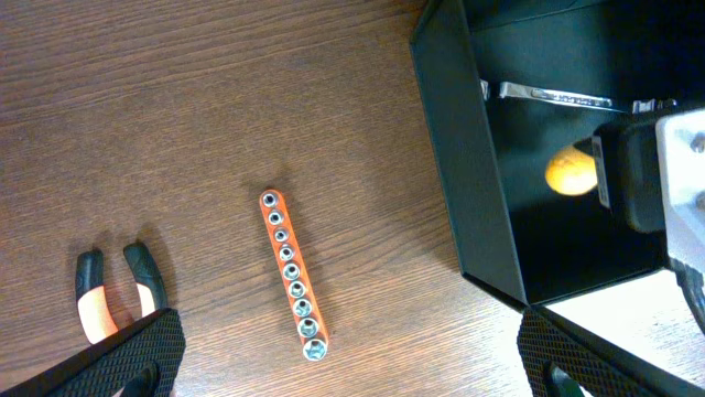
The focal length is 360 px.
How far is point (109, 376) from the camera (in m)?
0.07
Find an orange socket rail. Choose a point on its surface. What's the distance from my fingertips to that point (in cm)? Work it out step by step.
Where the fingertips would meet: pixel (350, 325), depth ≈ 9.5 cm
Orange socket rail: pixel (312, 330), depth ≈ 24.1 cm
Ahead = object depth - fingertip depth = 24.1 - 9.5 = 14.6 cm
Right of the fingertips ≈ -2.7 cm
Down from the fingertips ≈ 5.5 cm
Total distance = √(ahead² + right² + down²) = √(14.6² + (-2.7)² + 5.5²) = 15.8 cm
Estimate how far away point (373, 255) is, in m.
0.27
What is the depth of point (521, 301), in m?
0.19
